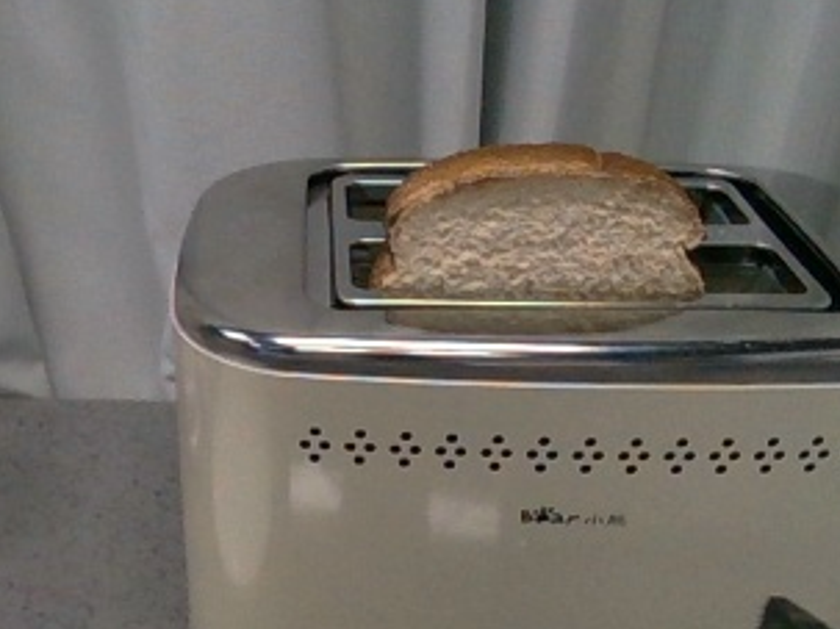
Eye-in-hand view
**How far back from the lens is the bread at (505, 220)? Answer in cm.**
33.0 centimeters.

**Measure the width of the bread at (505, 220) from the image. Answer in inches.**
1.8 inches.

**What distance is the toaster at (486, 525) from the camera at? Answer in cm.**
34.5 centimeters.

